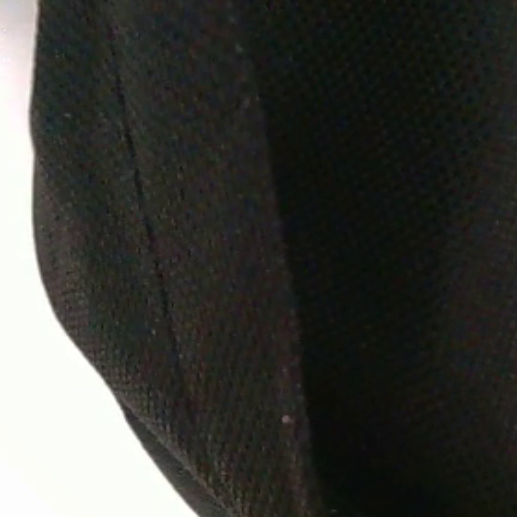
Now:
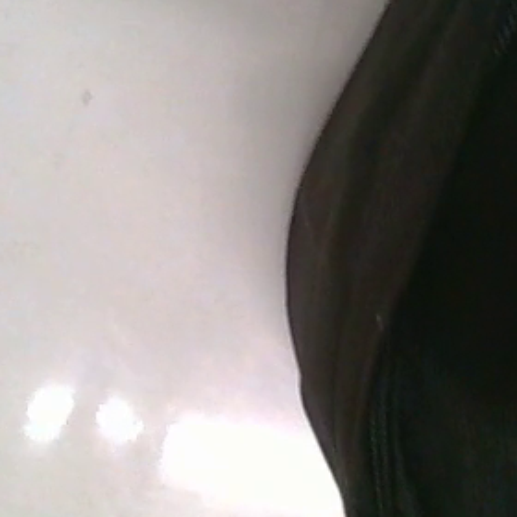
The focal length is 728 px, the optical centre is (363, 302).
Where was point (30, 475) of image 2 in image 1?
out of view
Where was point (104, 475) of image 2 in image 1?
out of view
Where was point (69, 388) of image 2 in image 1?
out of view
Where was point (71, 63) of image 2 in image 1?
out of view
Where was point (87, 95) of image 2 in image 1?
out of view
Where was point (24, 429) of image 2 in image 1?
out of view
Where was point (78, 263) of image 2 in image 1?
out of view
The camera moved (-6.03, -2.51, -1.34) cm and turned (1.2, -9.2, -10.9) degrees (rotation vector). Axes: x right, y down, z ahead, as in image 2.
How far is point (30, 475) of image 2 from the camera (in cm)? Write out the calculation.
Same point in image 1: out of view, so can't triangulate
Estimated depth ≈ 22.7 cm
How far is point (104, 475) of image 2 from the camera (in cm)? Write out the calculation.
Same point in image 1: out of view, so can't triangulate
Estimated depth ≈ 22.9 cm
